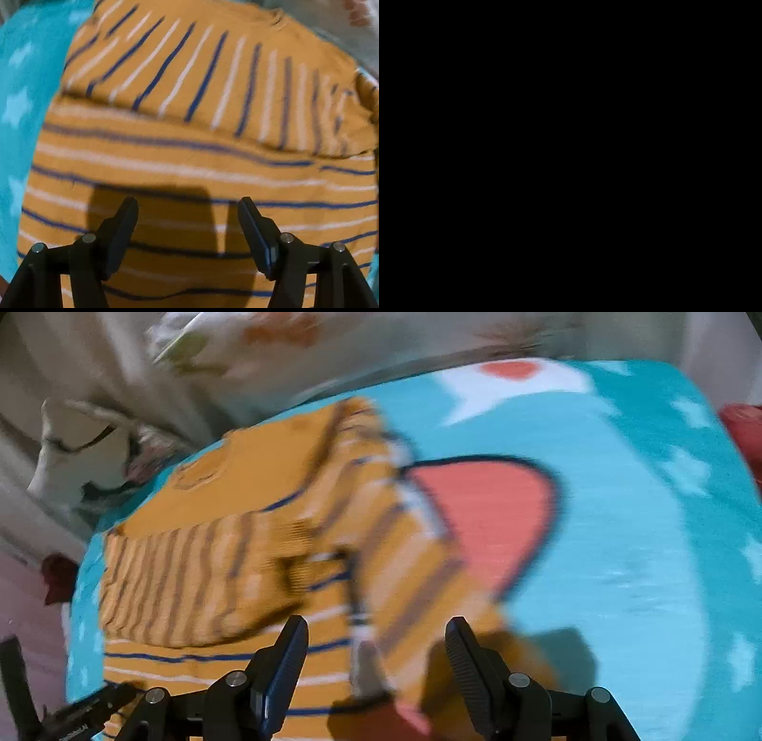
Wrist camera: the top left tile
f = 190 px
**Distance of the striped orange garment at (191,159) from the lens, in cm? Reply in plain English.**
The z-distance from the camera to the striped orange garment at (191,159) is 14.5 centimeters.

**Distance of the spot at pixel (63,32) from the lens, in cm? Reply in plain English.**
The z-distance from the camera to the spot at pixel (63,32) is 18.6 centimeters.

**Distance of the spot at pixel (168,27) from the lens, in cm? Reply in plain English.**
The z-distance from the camera to the spot at pixel (168,27) is 17.8 centimeters.

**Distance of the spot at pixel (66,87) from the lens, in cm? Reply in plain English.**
The z-distance from the camera to the spot at pixel (66,87) is 13.9 centimeters.

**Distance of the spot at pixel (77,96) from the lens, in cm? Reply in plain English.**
The z-distance from the camera to the spot at pixel (77,96) is 14.8 centimeters.

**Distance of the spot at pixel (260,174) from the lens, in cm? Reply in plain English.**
The z-distance from the camera to the spot at pixel (260,174) is 14.7 centimeters.

